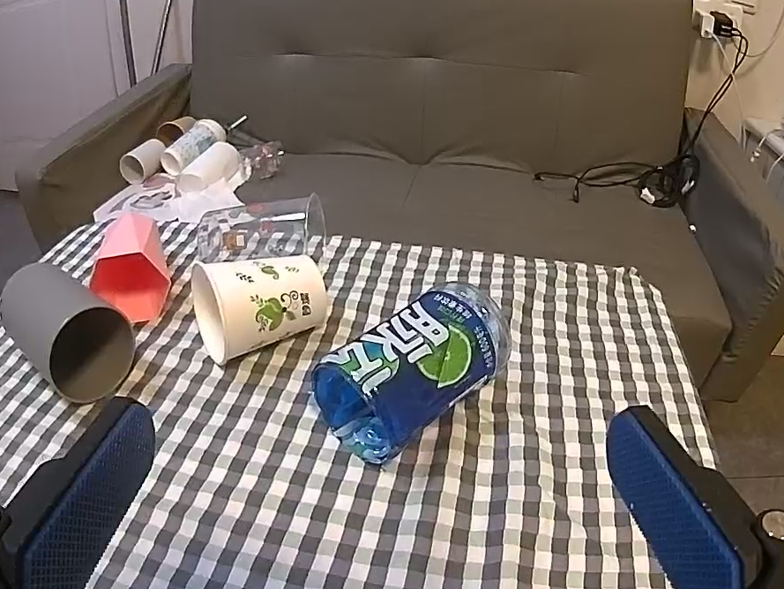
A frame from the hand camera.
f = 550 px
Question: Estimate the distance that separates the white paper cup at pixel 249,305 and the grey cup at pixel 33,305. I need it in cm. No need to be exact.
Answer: 15 cm

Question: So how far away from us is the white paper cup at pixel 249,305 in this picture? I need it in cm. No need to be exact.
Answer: 34 cm

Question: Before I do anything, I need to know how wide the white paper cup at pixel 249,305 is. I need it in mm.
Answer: 57 mm

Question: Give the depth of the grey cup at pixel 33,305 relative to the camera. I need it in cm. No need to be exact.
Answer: 31 cm

